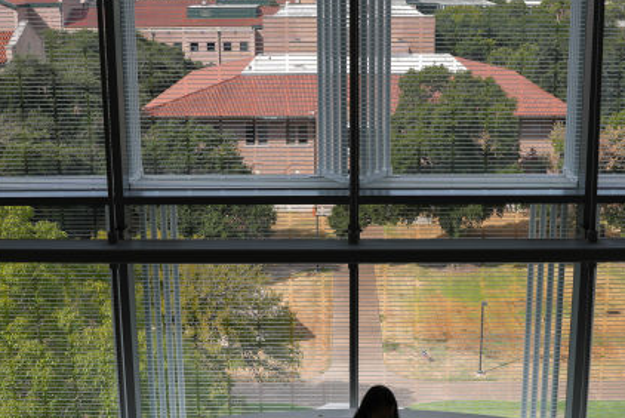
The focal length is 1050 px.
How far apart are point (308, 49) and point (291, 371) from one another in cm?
205

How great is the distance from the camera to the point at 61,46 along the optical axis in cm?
645

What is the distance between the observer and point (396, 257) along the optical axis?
648 centimetres

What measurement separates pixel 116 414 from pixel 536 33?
362 cm

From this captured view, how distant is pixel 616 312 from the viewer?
667 centimetres

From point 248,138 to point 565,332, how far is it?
238 cm

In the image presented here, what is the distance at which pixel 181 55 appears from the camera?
647 centimetres

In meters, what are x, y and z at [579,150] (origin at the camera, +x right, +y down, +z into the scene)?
(1.66, -0.36, 6.51)

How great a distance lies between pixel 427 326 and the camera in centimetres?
668

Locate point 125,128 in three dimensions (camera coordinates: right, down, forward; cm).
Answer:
(-115, -49, 658)

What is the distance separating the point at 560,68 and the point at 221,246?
2.34 meters

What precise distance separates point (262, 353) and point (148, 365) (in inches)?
29.6

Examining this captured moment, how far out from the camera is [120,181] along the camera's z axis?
653cm

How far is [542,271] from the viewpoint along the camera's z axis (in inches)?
262

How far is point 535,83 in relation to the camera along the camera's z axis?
6446 millimetres

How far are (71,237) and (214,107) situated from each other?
1227 millimetres

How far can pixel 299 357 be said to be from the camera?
6.78 meters

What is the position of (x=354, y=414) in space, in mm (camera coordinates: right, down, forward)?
(214, 1037, 5247)
